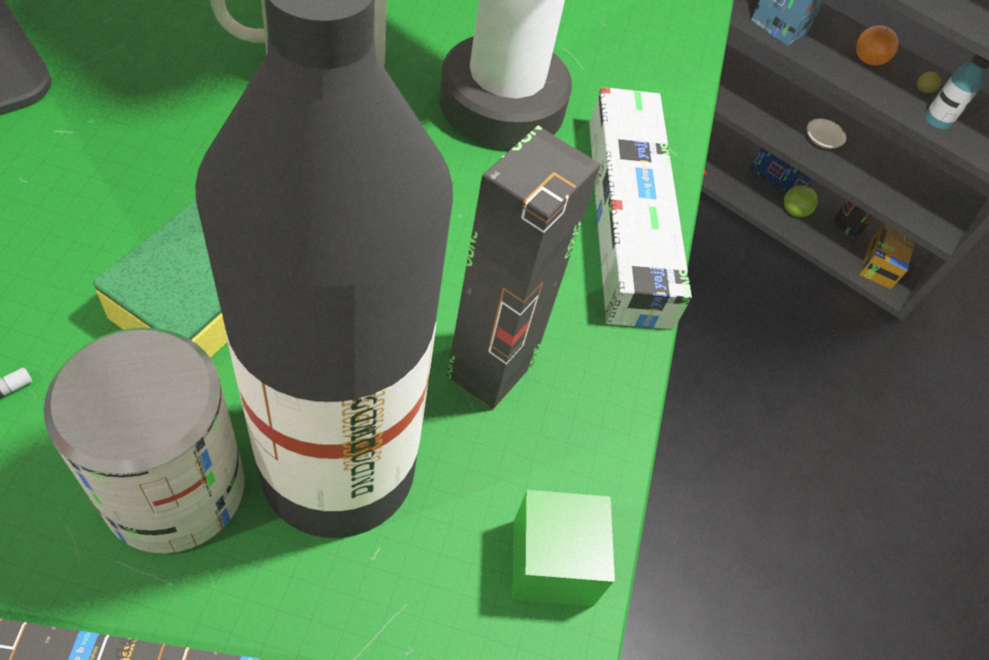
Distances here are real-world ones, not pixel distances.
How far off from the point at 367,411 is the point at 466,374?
0.165 meters

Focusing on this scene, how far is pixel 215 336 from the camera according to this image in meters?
0.503

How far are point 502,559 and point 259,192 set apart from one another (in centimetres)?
28.0

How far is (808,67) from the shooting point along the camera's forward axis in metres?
1.518

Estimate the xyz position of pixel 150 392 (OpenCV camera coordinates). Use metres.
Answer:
(-0.153, 0.028, 0.376)

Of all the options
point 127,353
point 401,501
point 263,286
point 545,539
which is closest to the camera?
point 263,286

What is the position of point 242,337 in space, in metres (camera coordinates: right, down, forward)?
(-0.094, 0.003, 0.317)

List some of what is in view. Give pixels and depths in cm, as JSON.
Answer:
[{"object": "can", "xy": [147, 437], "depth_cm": 36.5}, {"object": "cube", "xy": [562, 549], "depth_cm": 43.1}]

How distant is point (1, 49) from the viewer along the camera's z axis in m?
0.618

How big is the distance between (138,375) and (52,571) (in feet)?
0.440

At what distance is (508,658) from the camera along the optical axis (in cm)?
44.1

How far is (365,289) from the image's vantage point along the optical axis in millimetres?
278

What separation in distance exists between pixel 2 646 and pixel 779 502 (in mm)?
1297

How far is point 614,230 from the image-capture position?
0.565m

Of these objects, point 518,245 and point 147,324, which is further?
point 147,324

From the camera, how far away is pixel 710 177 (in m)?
1.852

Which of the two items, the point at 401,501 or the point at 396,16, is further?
the point at 396,16

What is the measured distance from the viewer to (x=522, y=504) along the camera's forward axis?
0.455 metres
